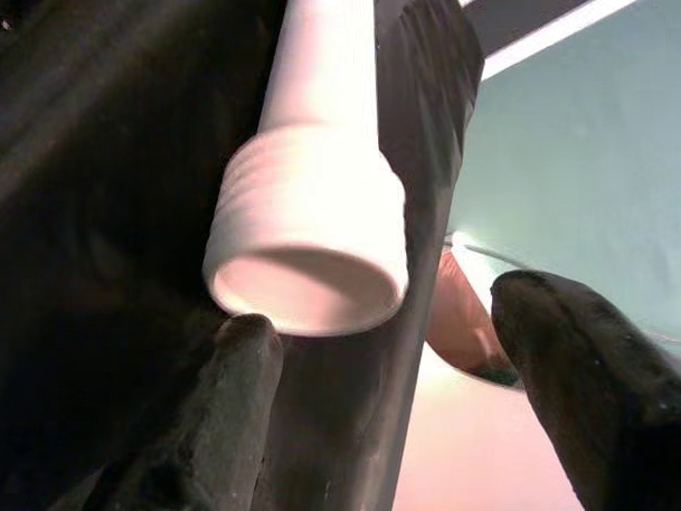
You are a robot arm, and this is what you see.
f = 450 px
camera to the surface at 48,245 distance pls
It's roughly 9.6 cm from the lens.
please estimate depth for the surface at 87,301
Somewhere near 9.9 cm.
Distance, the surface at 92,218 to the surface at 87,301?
Around 1.9 cm.
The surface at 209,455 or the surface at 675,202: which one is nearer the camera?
The surface at 209,455, by the look of it.
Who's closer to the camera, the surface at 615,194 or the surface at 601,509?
Pretty sure it's the surface at 601,509.
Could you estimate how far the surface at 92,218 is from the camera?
10.3 cm, roughly.
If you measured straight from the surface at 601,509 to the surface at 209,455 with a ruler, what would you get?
About 5.6 cm, straight-line.
